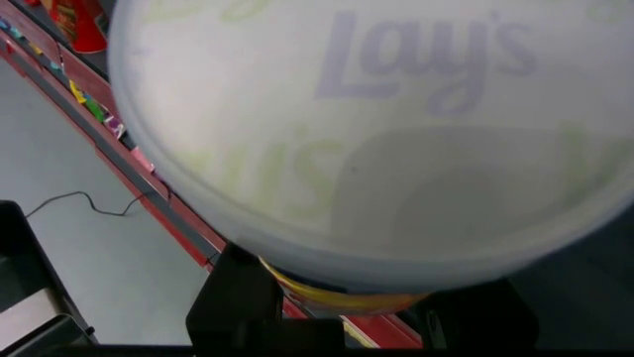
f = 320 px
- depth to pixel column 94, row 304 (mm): 1143
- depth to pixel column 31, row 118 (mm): 1562
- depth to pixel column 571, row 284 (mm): 258
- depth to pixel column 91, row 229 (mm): 1303
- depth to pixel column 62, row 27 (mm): 444
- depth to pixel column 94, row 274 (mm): 1202
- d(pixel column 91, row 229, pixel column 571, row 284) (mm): 1528
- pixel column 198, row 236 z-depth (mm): 1178
